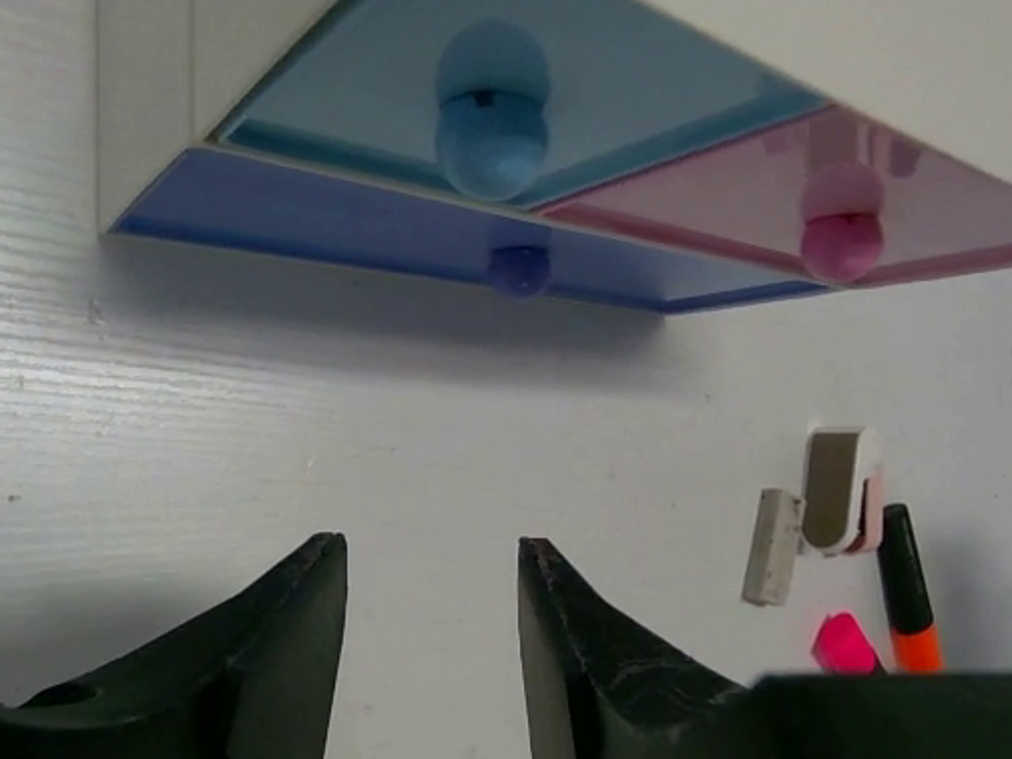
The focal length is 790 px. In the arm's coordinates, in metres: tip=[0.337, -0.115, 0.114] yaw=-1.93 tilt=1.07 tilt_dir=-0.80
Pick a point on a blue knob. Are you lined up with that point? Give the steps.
Blue knob: at (492, 135)
Spot straight below the gripper: (229, 533)
Gap right in the picture ≈ -0.006 m (as if seen from straight overhead; perspective puts the point's pixel right of the landing spot)
Gap up in the picture ≈ 0.069 m
Picture right, in the arm's axes = (cos(yaw), sin(yaw)) = (cos(-1.93), sin(-1.93)) = (-0.352, -0.936)
Picture up, in the arm's axes = (-sin(yaw), cos(yaw)) = (0.936, -0.352)
Move = gap right × picture right + gap up × picture up = -0.006 × (-0.352, -0.936) + 0.069 × (0.936, -0.352) = (0.067, -0.019) m
Target = tip + move = (0.337, -0.115) + (0.067, -0.019) = (0.404, -0.134) m
Length of the move = √(0.067² + (-0.019)²) = 0.070 m
Lined up (within 0.02 m)? 0.070 ≥ 0.02, so no
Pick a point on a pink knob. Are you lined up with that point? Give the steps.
Pink knob: at (844, 241)
Spot straight below the gripper: (229, 533)
Gap right in the picture ≈ 0.104 m
Gap up in the picture ≈ 0.073 m
Picture right, in the arm's axes = (cos(yaw), sin(yaw)) = (cos(-1.93), sin(-1.93)) = (-0.352, -0.936)
Picture up, in the arm's axes = (-sin(yaw), cos(yaw)) = (0.936, -0.352)
Move = gap right × picture right + gap up × picture up = 0.104 × (-0.352, -0.936) + 0.073 × (0.936, -0.352) = (0.032, -0.123) m
Target = tip + move = (0.337, -0.115) + (0.032, -0.123) = (0.369, -0.238) m
Length of the move = √(0.032² + (-0.123)²) = 0.127 m
Lined up (within 0.02 m)? 0.127 ≥ 0.02, so no
